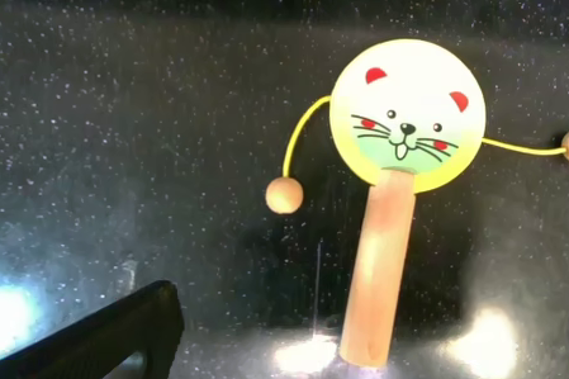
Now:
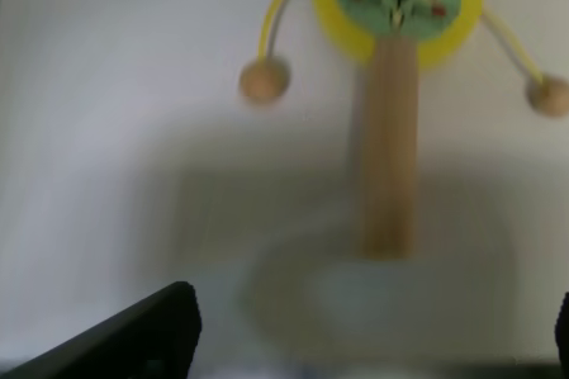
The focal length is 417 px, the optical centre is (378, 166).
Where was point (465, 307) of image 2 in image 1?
out of view
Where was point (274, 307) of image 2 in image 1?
out of view
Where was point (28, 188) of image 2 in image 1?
out of view
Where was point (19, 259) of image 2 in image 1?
out of view
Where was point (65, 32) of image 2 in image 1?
out of view
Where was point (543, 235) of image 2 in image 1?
out of view
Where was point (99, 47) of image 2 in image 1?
out of view
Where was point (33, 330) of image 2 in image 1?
out of view
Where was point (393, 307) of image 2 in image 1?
out of view
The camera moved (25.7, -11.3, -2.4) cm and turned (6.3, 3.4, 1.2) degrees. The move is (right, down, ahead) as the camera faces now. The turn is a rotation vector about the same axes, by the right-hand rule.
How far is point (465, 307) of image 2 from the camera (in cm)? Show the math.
Match in image 1: out of view, so can't triangulate
Depth by eye ≈ 12.3 cm
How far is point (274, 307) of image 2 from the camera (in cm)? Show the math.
Match in image 1: out of view, so can't triangulate
Depth by eye ≈ 11.6 cm
